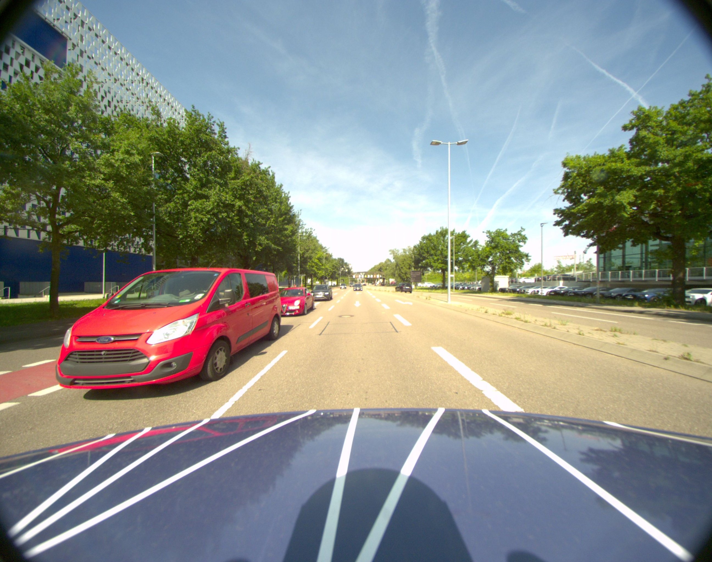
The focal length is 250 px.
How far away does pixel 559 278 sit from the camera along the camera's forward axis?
4742 cm

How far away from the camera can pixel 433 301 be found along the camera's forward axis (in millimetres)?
17632

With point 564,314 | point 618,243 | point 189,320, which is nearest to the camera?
point 189,320

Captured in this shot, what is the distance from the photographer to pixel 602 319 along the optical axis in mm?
11510

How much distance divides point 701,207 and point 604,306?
6.96 m

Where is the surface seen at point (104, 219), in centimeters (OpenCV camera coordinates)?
(-1305, -332, 1290)

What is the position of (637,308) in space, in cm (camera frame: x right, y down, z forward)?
(1757, 151, 1570)

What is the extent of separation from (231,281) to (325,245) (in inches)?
2926

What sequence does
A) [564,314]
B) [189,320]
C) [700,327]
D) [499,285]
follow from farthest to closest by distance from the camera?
1. [499,285]
2. [564,314]
3. [700,327]
4. [189,320]

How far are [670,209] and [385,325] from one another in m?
15.2

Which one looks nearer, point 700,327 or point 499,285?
point 700,327

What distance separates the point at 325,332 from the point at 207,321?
5.02 m

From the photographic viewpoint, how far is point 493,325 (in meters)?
8.97

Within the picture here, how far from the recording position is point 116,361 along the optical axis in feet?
10.3

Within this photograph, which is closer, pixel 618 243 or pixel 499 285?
pixel 618 243

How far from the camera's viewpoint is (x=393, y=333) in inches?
318

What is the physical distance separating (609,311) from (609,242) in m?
5.41

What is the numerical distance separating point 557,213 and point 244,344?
2018 centimetres

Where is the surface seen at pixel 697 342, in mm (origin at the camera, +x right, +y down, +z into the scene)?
(9081, 1576, 6680)

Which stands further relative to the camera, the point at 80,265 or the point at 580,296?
the point at 80,265

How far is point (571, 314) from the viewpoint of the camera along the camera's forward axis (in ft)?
43.3

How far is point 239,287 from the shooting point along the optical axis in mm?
5201

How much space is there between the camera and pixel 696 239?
13.0 meters
